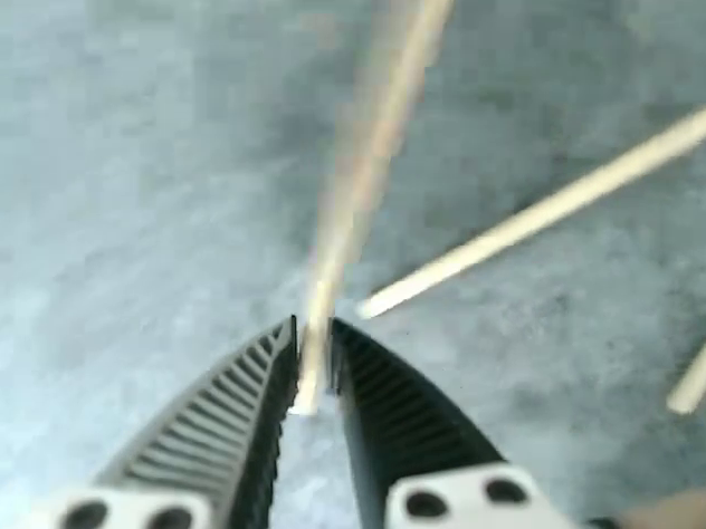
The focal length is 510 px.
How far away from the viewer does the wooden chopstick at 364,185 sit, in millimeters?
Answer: approximately 128 millimeters
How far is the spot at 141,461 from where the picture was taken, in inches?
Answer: approximately 3.3 inches
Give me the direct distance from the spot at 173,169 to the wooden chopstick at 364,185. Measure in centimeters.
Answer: approximately 4.8 centimeters
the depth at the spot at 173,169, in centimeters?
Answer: approximately 12.6 centimeters
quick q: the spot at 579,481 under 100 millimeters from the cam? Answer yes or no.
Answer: no
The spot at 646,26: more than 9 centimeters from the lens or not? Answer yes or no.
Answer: yes
